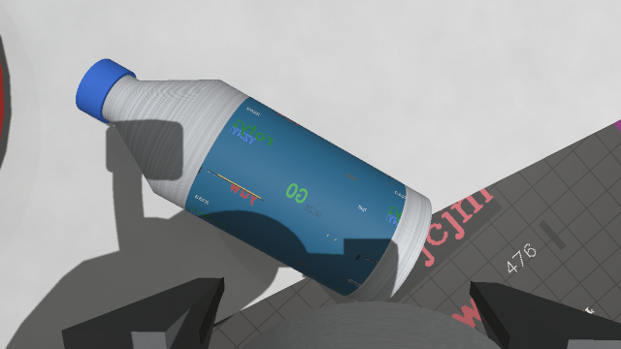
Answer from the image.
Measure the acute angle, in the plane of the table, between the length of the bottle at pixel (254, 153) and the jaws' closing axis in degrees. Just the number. 29
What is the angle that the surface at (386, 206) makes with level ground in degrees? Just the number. 36
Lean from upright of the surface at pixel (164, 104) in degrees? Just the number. 53
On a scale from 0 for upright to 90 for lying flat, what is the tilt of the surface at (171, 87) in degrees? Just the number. 34
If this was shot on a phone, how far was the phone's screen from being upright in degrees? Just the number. 85
